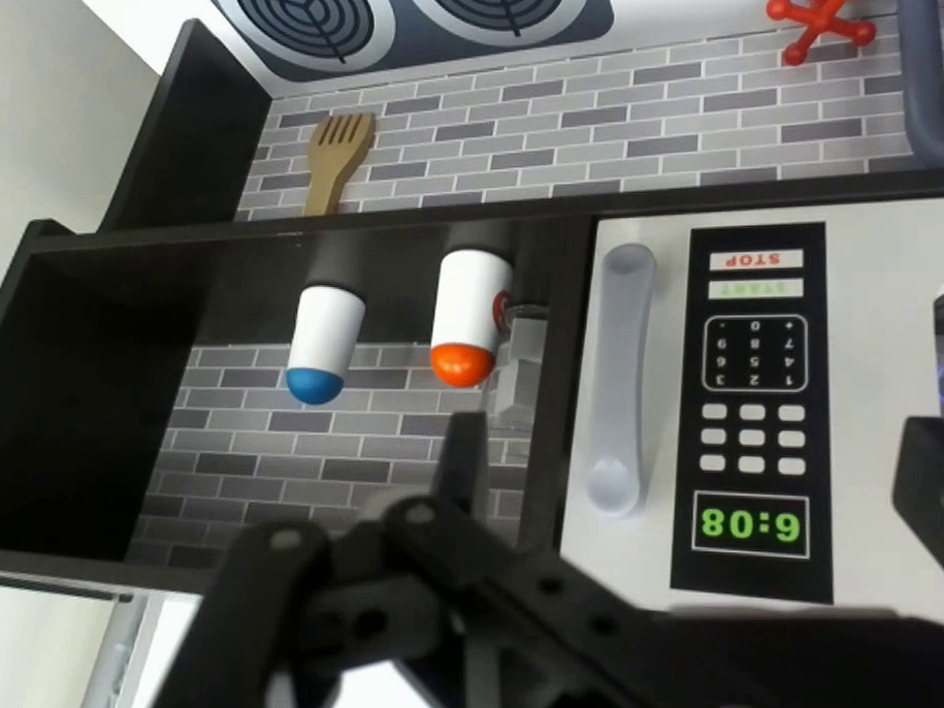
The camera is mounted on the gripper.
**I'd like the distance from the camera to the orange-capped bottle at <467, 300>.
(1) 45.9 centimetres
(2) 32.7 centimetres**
2

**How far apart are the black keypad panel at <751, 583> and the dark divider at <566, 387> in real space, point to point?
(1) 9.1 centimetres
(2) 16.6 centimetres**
1

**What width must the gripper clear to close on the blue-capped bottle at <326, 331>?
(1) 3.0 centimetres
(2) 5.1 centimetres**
1

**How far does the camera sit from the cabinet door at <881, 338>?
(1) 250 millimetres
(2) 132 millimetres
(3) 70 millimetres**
1

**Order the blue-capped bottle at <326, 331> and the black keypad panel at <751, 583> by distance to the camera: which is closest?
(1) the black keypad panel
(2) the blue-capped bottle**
1

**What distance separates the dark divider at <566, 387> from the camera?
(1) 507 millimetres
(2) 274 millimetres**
2

